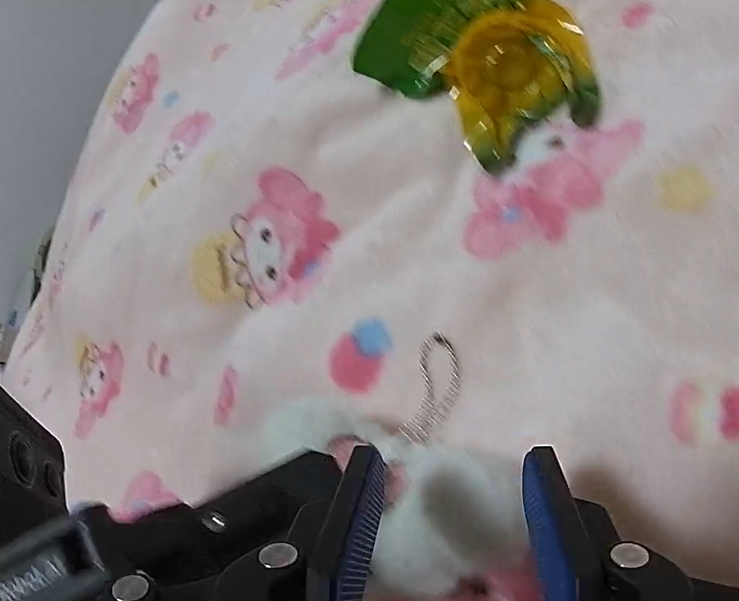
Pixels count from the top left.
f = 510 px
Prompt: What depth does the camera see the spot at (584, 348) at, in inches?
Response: Looks like 5.8 inches.

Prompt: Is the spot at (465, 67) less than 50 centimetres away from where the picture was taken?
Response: yes

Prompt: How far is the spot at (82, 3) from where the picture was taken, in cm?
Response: The depth is 150.8 centimetres.

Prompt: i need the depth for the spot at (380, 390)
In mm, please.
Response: The camera is 203 millimetres from the spot at (380, 390).

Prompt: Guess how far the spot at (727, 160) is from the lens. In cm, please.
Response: I'd say 13.3 centimetres.

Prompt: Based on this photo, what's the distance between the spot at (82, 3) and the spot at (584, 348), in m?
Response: 2.192 metres

